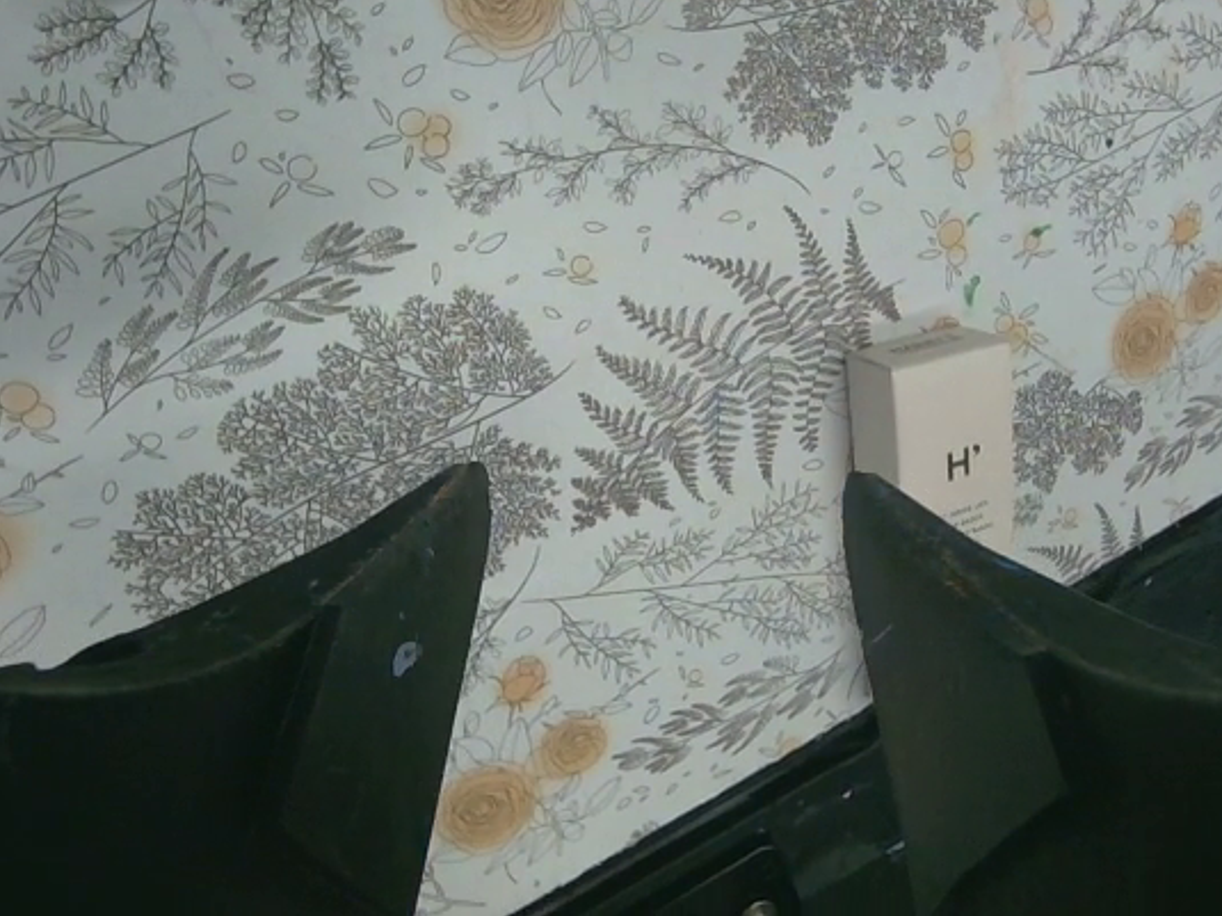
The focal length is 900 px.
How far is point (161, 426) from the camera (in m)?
0.28
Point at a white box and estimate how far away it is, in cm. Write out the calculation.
Pixel: (930, 396)
Opposite edges: (853, 440), (1013, 440)
Span in the image = 1013 - 853 = 160 px
True span ≈ 6.4 cm
Depth = focal length * true span / span in the image = 900 * 6.4 / 160 = 36.0 cm
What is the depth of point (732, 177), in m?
0.33
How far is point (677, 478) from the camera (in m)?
0.35
